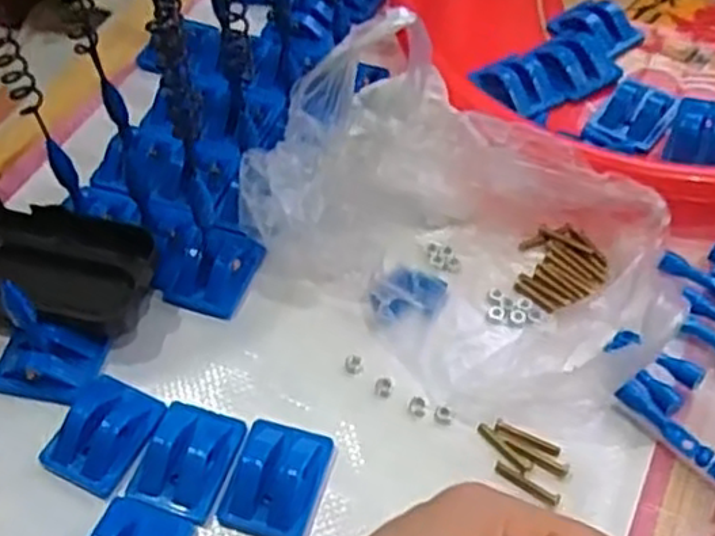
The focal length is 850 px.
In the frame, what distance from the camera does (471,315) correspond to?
0.374 m

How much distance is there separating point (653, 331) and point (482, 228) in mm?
112

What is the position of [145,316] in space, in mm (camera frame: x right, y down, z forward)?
(-96, 22, 384)

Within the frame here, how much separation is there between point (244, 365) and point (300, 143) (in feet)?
0.330

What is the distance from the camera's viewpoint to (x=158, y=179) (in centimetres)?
43.1

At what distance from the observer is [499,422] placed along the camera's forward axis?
341 mm

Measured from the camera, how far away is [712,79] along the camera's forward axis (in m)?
0.462

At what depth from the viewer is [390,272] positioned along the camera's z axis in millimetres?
375

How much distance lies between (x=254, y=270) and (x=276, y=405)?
71mm

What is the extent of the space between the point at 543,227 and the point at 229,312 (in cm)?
15.0

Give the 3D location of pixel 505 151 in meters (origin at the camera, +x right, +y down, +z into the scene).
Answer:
(0.065, -0.051, 0.374)

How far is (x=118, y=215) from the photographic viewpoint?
1.350 feet

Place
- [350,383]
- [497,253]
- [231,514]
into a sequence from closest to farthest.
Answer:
[231,514]
[350,383]
[497,253]

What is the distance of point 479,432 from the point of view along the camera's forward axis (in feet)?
1.118

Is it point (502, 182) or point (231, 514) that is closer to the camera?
point (231, 514)

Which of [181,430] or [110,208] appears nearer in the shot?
[181,430]

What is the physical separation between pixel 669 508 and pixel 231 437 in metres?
0.168

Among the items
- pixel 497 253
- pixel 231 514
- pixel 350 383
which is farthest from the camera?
pixel 497 253

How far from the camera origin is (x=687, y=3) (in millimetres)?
496

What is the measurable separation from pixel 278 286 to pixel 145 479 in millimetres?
105

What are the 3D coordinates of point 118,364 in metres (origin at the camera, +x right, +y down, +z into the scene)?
(-0.103, 0.042, 0.367)

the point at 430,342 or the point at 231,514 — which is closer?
the point at 231,514

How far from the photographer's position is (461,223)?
40.6 centimetres
